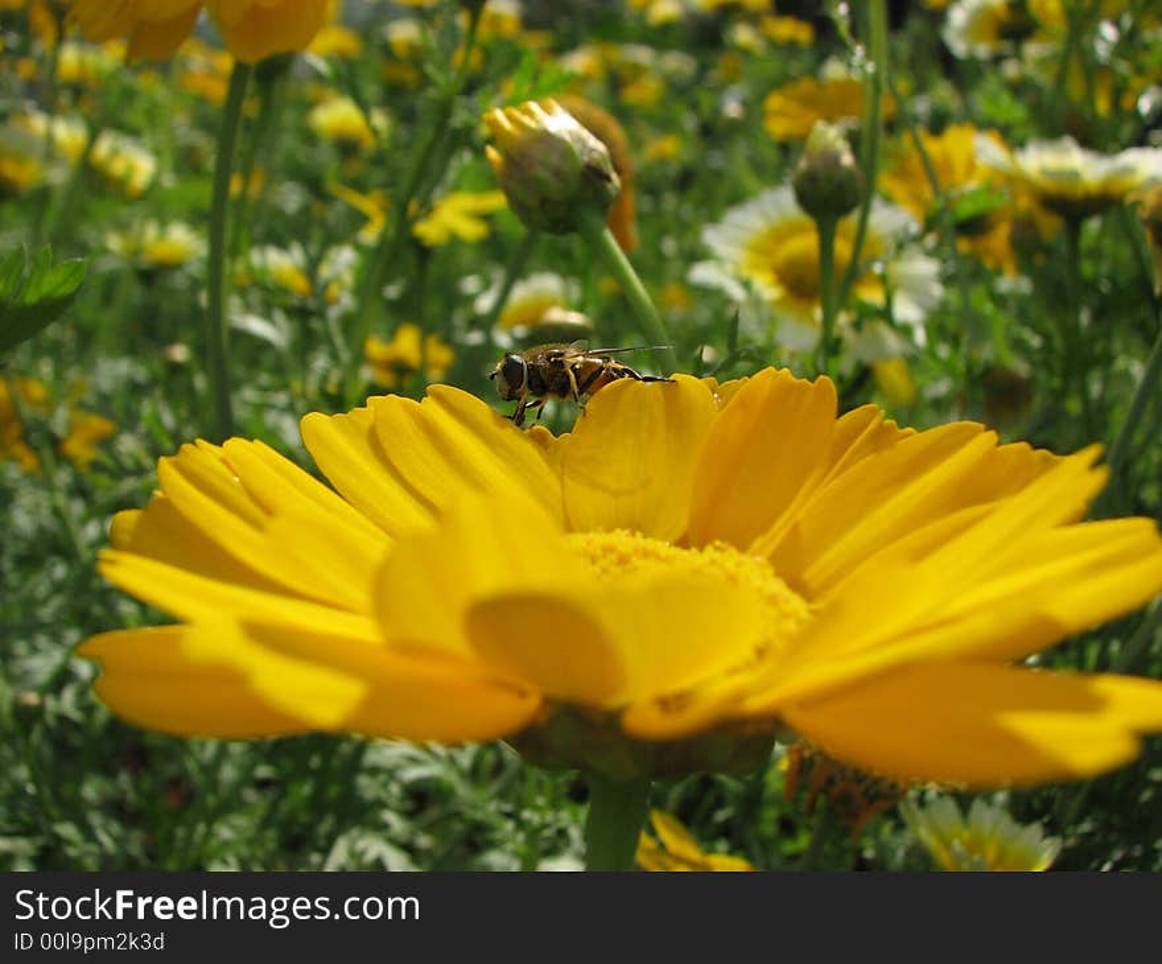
Q1. What distance is the yellow pollen disc @ <697, 567> from the camera at?
A1. 13 cm

